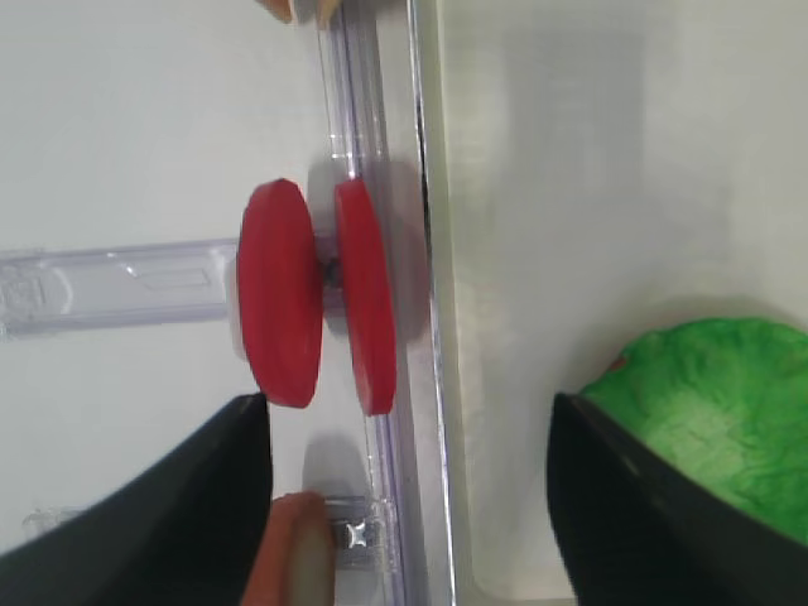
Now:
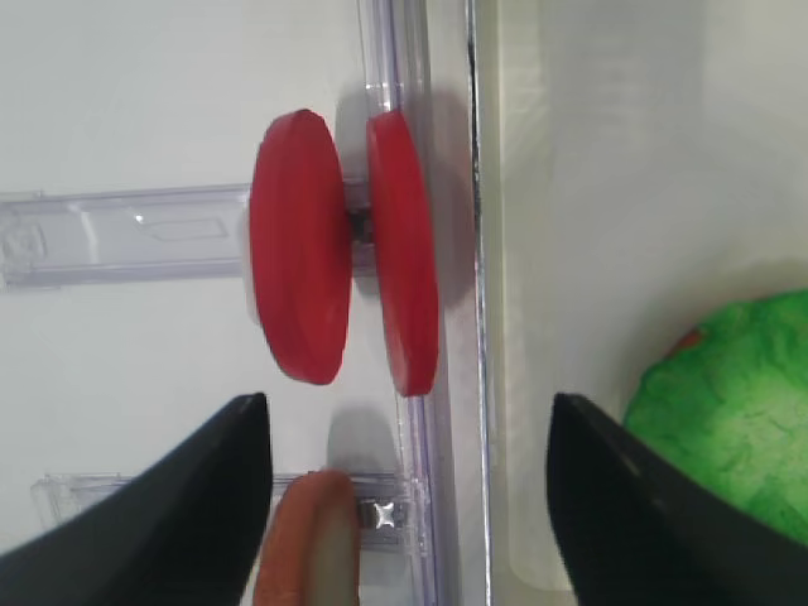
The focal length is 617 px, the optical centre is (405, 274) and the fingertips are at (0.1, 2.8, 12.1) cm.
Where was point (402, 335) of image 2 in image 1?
[366, 362]
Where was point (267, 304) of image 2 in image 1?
[251, 339]
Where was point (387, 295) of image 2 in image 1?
[354, 330]
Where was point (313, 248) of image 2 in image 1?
[291, 291]
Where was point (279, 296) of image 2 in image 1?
[264, 330]
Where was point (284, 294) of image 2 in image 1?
[268, 329]
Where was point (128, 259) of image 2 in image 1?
[120, 307]
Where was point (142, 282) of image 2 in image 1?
[132, 327]
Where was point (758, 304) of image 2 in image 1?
[669, 331]
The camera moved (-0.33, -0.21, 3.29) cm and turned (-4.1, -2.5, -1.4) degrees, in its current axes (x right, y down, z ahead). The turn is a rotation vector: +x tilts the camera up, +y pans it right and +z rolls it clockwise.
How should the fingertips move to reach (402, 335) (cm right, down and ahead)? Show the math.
In image 1: (366, 362)
Lens distortion: small
Without the rotation = (366, 362) rotated by (4.1, 2.5, 1.4) degrees = (392, 317)
Parallax in y = 317 - 335 = -18 px
Pixels from centre = 317 - 274 = 43 px
Depth = (focal length * move down - pixels from centre * move ahead) / parallax = (617 * (-0.21) - 43 * 3.29) / (-18) = (-129.57 - 141.47) / (-18) = -271.04 / (-18) = 15.1 cm
Right of the camera = (x - centre x) * depth / focal length = (402 - 405) * 15.1 / 617 = -0.1 cm
Down from the camera = (y - centre y) * depth / focal length = (335 - 274) * 15.1 / 617 = 1.5 cm
From the fingertips = (right, down, depth) - fingertips = (-0.1, 1.5, 15.1) - (0.1, 2.8, 12.1) = (-0.2, -1.3, 3.0) cm
Between the fingers? no
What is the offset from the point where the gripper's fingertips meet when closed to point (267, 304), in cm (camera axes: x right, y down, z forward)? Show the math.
In image 1: (251, 339)
Lens distortion: small
Without the rotation = (251, 339) rotated by (4.1, 2.5, 1.4) degrees = (279, 291)
Parallax in y = 291 - 304 = -13 px
Pixels from centre = 291 - 274 = 17 px
Depth = (focal length * move down - pixels from centre * move ahead) / parallax = (617 * (-0.21) - 17 * 3.29) / (-13) = (-129.57 - 55.93) / (-13) = -185.5 / (-13) = 14.3 cm
Right of the camera = (x - centre x) * depth / focal length = (267 - 405) * 14.3 / 617 = -3.2 cm
Down from the camera = (y - centre y) * depth / focal length = (304 - 274) * 14.3 / 617 = 0.7 cm
From the fingertips = (right, down, depth) - fingertips = (-3.2, 0.7, 14.3) - (0.1, 2.8, 12.1) = (-3.3, -2.1, 2.2) cm
Between the fingers? no
